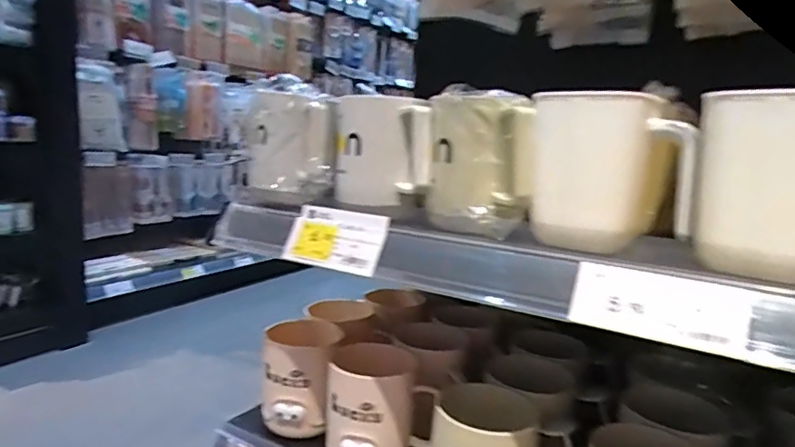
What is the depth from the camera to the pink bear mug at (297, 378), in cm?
55.2
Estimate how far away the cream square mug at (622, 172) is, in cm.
36.2
